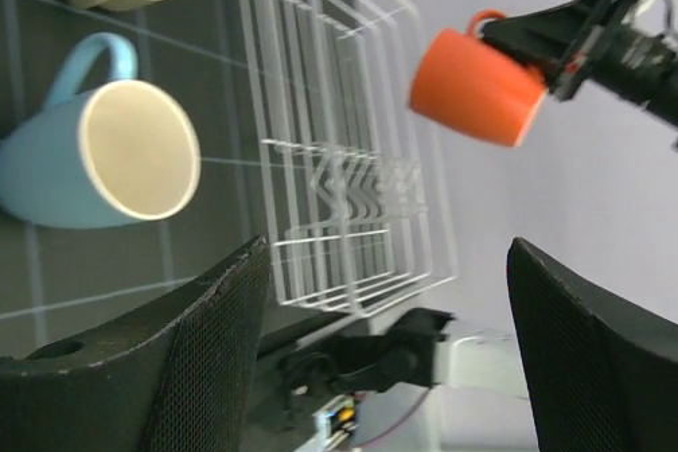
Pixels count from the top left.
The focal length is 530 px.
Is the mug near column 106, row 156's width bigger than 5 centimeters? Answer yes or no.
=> yes
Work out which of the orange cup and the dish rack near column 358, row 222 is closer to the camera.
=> the orange cup
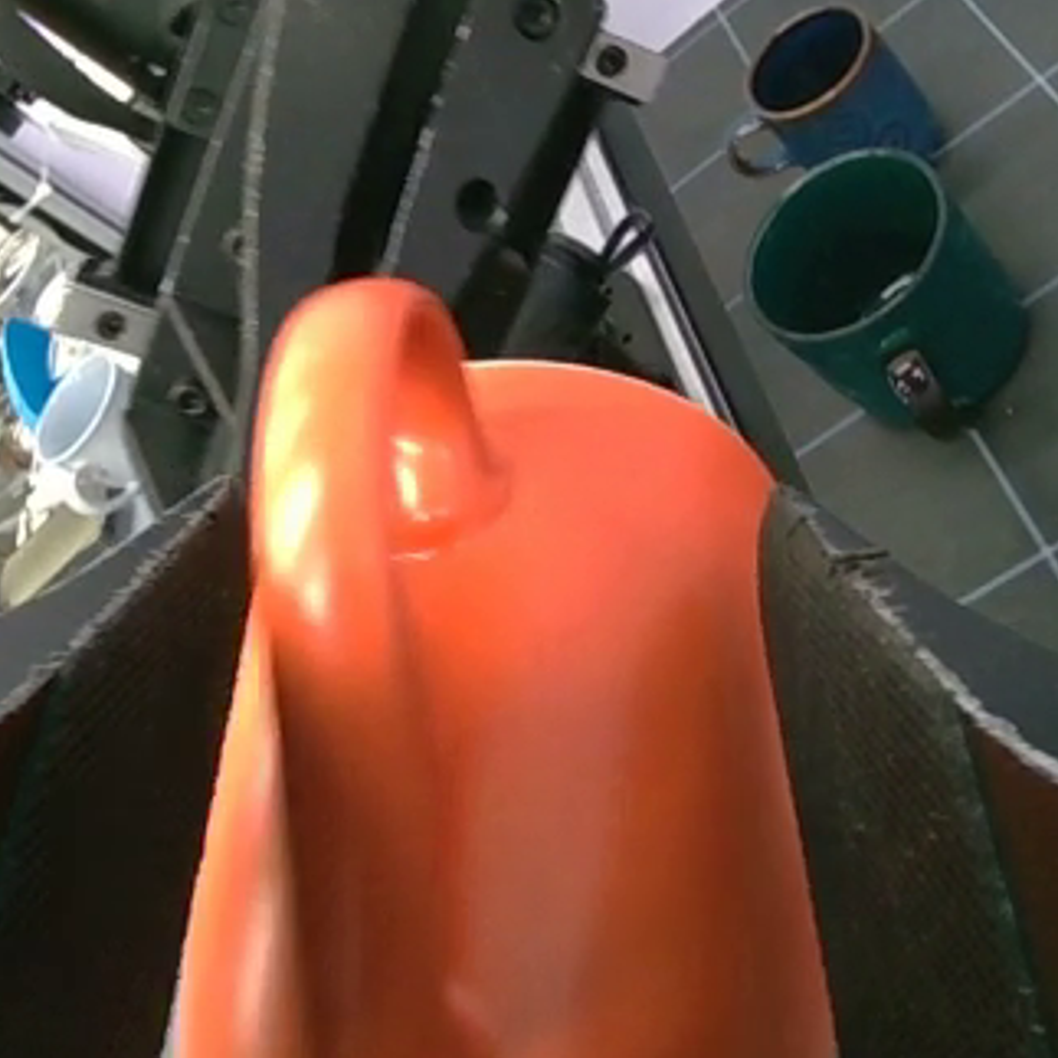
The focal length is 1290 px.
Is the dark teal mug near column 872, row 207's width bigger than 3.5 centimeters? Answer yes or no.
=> yes
